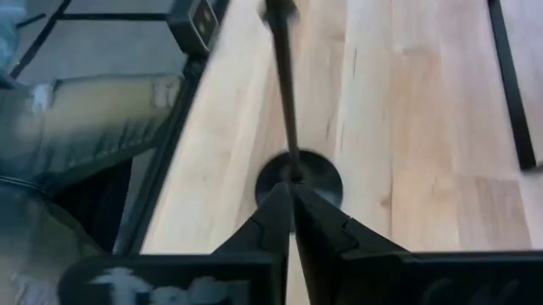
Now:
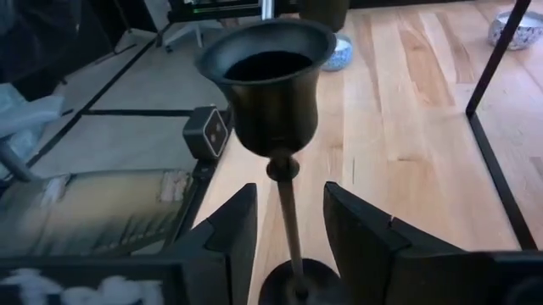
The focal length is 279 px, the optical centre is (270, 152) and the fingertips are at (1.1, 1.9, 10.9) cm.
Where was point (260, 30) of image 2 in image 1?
out of view
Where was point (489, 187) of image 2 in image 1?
[495, 83]
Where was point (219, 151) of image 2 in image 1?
[208, 45]
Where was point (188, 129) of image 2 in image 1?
[174, 17]
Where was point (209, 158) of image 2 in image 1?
[199, 52]
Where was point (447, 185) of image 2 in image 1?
[452, 81]
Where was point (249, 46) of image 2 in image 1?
out of view
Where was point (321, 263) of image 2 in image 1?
[317, 152]
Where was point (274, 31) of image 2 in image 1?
out of view
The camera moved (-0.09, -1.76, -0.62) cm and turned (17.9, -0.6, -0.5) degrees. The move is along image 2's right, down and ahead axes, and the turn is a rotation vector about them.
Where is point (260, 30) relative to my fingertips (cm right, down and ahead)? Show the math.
Match in image 1: out of view, so can't triangulate
Depth by eye: about 9.2 cm
Right of the camera = (x - centre x) * depth / focal length = (260 - 270) * 9.2 / 279 = -0.3 cm
Down from the camera = (y - centre y) * depth / focal length = (30 - 152) * 9.2 / 279 = -4.0 cm
From the fingertips = (right, down, depth) - fingertips = (-0.3, -4.0, 9.2) - (1.1, 1.9, 10.9) = (-1.4, -5.9, -1.7) cm
Between the fingers? no
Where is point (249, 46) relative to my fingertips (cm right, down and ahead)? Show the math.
Match in image 1: out of view, so can't triangulate
Depth by eye: about 9.2 cm
Right of the camera = (x - centre x) * depth / focal length = (249 - 270) * 9.2 / 279 = -0.7 cm
Down from the camera = (y - centre y) * depth / focal length = (46 - 152) * 9.2 / 279 = -3.5 cm
From the fingertips = (right, down, depth) - fingertips = (-0.7, -3.5, 9.2) - (1.1, 1.9, 10.9) = (-1.8, -5.4, -1.7) cm
Between the fingers? no
